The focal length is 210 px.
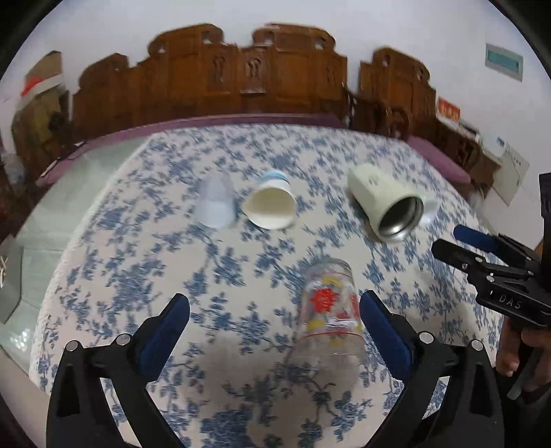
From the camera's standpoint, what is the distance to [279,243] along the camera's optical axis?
0.977 feet

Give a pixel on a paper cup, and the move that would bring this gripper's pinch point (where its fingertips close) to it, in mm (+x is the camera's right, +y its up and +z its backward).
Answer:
[270, 204], offset (-6, 76, -166)

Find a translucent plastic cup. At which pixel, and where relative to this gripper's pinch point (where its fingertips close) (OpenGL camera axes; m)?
(215, 202), offset (-0.083, 0.080, -0.155)

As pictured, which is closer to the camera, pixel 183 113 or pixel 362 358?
pixel 362 358

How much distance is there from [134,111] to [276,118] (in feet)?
3.292

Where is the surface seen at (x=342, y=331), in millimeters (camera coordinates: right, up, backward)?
(54, -78, -152)

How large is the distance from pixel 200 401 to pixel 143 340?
0.479ft

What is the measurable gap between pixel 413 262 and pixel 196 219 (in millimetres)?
353

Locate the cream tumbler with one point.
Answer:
(387, 203)

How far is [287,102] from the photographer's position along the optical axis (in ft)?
3.771

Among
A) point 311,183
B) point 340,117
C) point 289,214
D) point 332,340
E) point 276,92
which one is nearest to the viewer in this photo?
point 332,340

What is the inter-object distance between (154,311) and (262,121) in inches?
43.50

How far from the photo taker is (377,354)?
18.9cm

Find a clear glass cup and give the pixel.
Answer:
(328,308)

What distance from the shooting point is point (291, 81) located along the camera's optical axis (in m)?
1.071

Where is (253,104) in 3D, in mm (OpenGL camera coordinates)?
(-136, 810, -1138)

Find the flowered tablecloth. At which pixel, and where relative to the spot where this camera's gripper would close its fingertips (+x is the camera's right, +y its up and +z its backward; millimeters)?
(137,275), offset (-186, -21, -109)

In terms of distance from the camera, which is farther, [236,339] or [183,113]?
[183,113]

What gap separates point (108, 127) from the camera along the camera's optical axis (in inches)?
41.76

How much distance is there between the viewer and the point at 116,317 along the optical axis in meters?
0.194

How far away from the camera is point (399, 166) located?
0.528 meters

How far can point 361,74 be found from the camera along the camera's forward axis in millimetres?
1048
